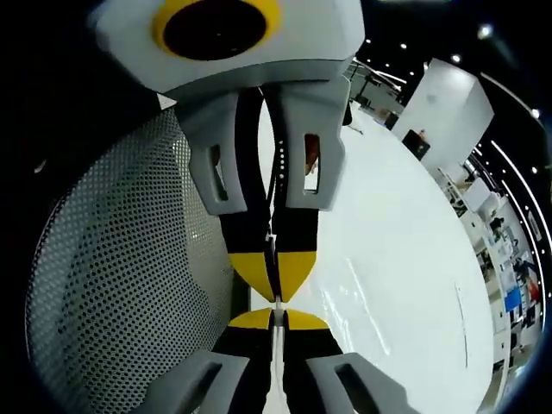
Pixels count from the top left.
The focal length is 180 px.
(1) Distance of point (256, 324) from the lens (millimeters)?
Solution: The depth is 81 millimeters.
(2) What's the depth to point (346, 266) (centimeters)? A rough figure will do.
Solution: It's about 25 centimeters away.
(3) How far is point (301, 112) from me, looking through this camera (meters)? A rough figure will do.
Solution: Estimated at 0.06 meters.
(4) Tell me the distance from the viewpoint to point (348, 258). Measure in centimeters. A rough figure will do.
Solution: 26 centimeters from the camera.
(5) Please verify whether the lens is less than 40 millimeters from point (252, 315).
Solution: no
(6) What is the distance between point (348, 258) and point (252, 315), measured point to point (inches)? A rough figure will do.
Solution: About 8 inches, straight-line.
